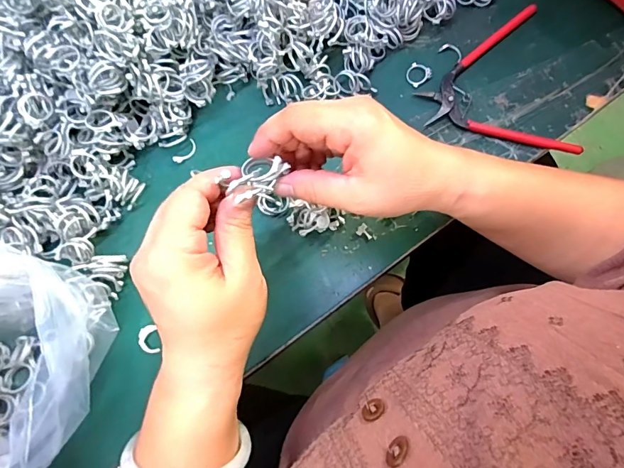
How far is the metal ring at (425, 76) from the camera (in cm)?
38.8
